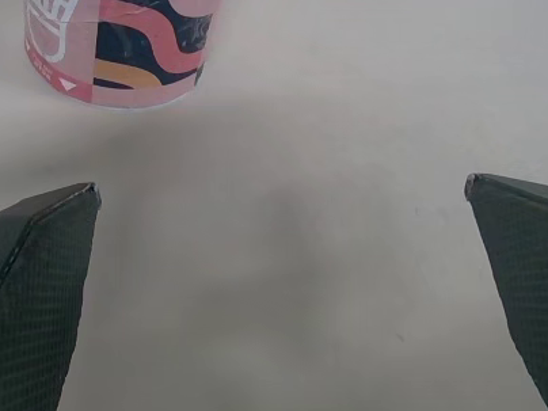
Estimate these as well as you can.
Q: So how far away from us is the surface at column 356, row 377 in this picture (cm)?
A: 14.7
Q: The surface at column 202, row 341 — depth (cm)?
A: 13.8
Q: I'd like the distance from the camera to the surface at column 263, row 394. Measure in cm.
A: 13.6
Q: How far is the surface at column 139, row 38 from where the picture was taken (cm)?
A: 15.4
